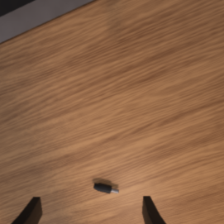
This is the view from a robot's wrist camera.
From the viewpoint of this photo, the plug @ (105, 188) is 9.1 inches away.
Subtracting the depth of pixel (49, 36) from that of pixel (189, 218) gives 1.7 inches.
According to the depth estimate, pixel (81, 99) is 8.7 inches from the camera.
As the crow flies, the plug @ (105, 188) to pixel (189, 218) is 5.4 inches.
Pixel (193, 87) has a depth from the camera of 8.6 inches.
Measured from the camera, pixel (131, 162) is 9.3 inches away.
